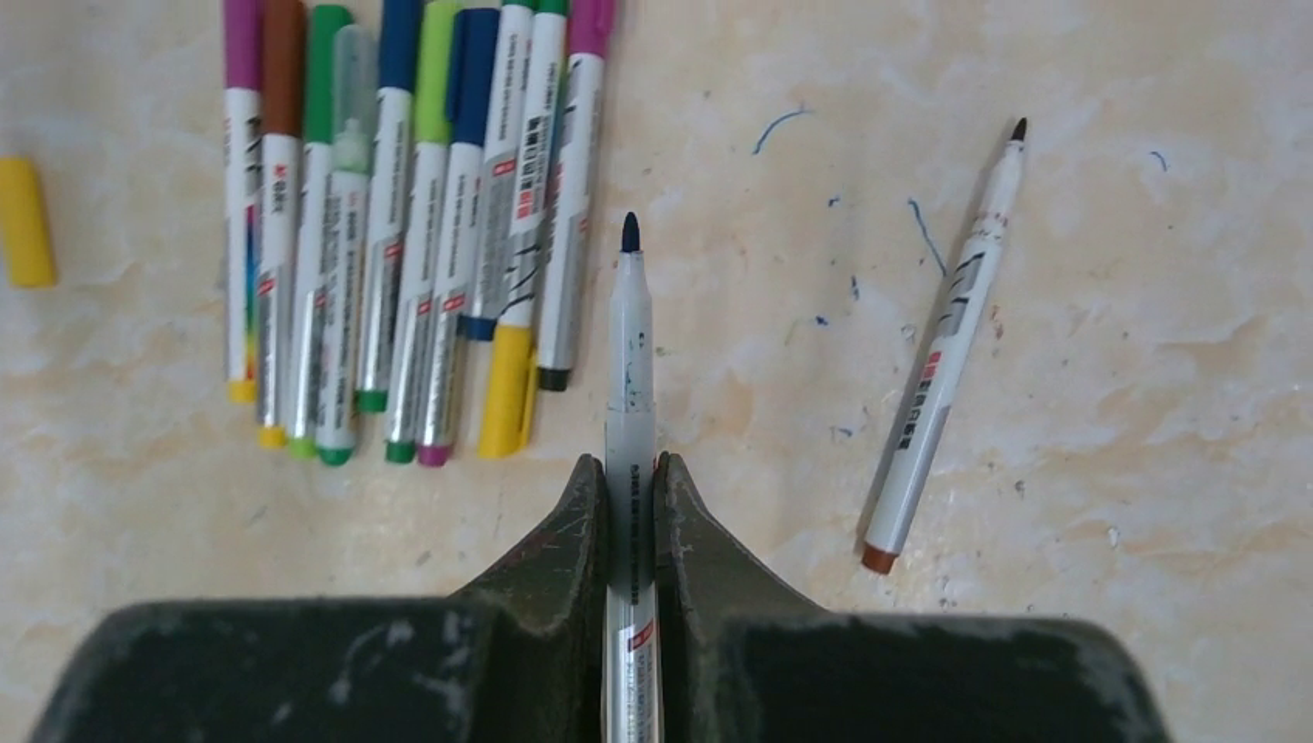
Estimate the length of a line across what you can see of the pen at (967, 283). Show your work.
Physical span ≈ 13.6 cm
Endpoints: (871, 568), (1024, 119)
Apparent span = √((1024 - 871)² + (568 - 119)²) = 474 px
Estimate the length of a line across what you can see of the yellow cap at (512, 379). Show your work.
Physical span ≈ 4.0 cm
Endpoints: (502, 455), (520, 328)
Apparent span = √((520 - 502)² + (455 - 328)²) = 128 px
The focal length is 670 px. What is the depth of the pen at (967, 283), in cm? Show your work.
Depth = focal length × physical span / apparent span = 670 × 13.6 / 474 = 19.2 cm
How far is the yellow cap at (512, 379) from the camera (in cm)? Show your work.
Depth = focal length × physical span / apparent span = 670 × 4.0 / 128 = 20.9 cm
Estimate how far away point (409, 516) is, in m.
0.222
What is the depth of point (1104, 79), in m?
0.188
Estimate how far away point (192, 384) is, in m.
0.228
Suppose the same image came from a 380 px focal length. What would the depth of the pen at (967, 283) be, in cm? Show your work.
Depth = focal length × physical span / apparent span = 380 × 13.6 / 474 = 10.9 cm
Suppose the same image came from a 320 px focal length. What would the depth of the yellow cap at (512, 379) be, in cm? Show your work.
Depth = focal length × physical span / apparent span = 320 × 4.0 / 128 = 10.0 cm
